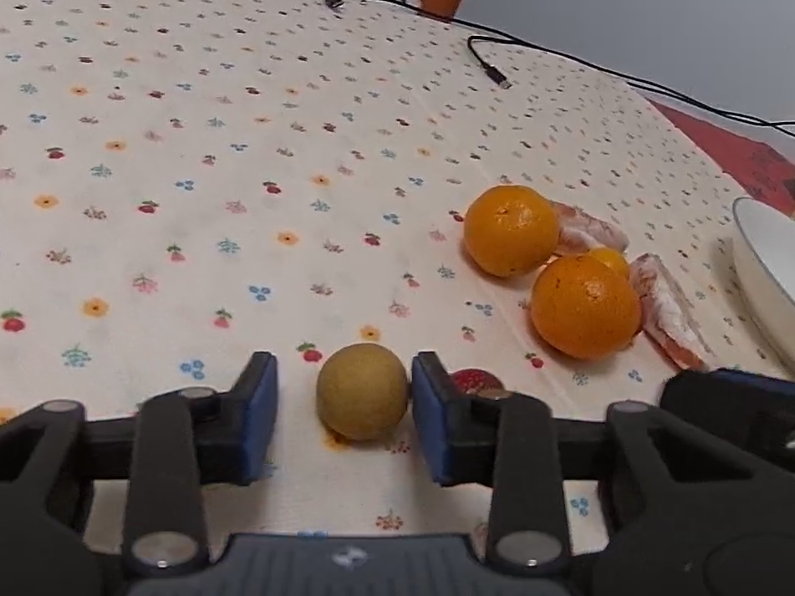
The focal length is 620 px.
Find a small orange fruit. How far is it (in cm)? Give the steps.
Location: (509, 221)
Opposite edges: (466, 251), (552, 208)
Size in pixels = sqrt((552 - 466)^2 + (251 - 208)^2) = 96 px
Actual size ≈ 4.0 cm
Distance = focal length * actual size / size in pixels = 620 * 4.0 / 96 = 25.8 cm
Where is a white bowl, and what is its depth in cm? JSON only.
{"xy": [787, 259], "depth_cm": 38.1}
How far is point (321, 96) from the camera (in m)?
0.342
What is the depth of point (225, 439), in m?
0.101
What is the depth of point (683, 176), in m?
0.490
